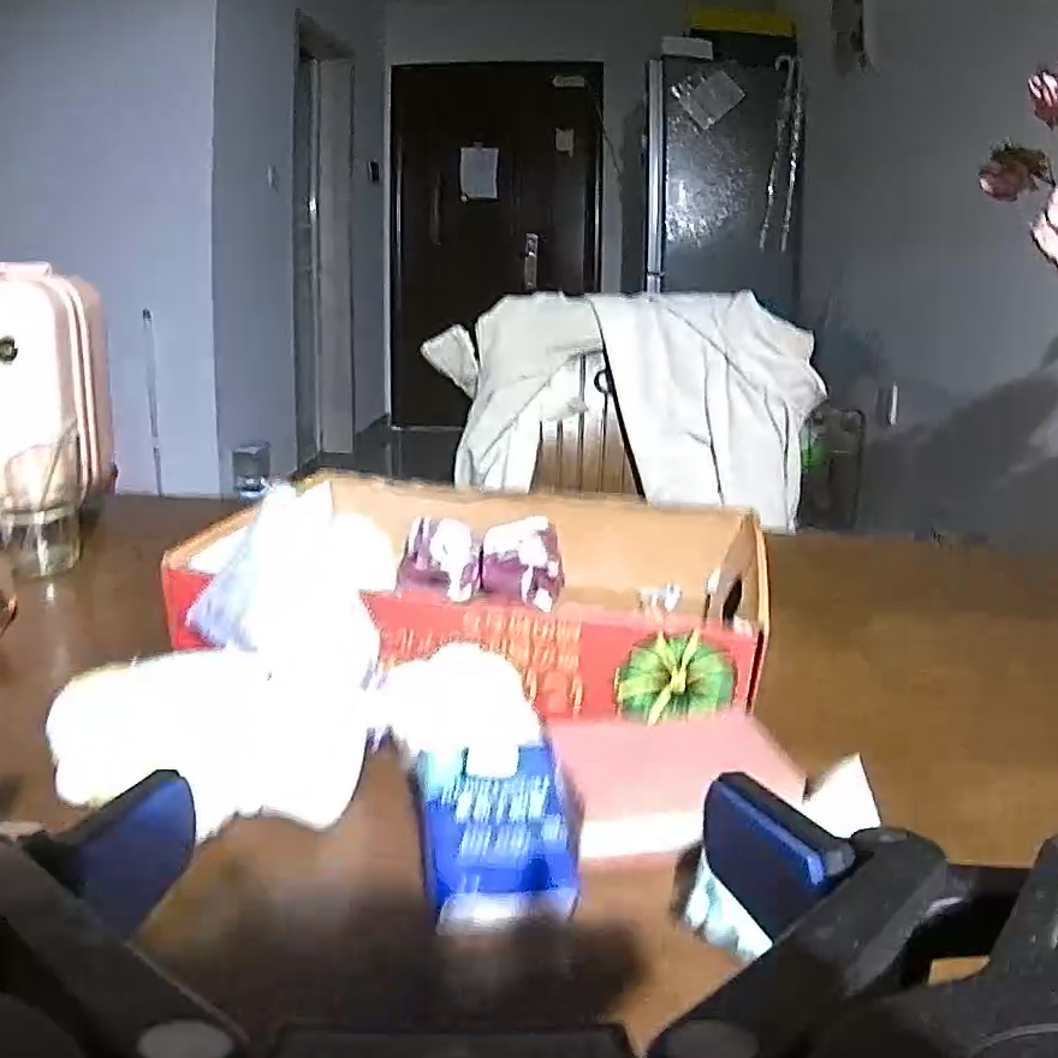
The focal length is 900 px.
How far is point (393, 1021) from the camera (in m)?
0.277
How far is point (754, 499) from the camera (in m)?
1.255
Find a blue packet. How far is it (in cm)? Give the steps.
Position in the image: (499, 840)
Opposite edges: (490, 776), (509, 922)
Apparent size = √((509 − 490)² + (922 − 776)²) = 147 px
True size ≈ 5.8 cm
Distance = focal length × true size ÷ apparent size = 900 × 5.8 ÷ 147 = 35.5 cm
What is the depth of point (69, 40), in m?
2.605
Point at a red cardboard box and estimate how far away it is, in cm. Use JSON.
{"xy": [619, 547], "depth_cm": 65.3}
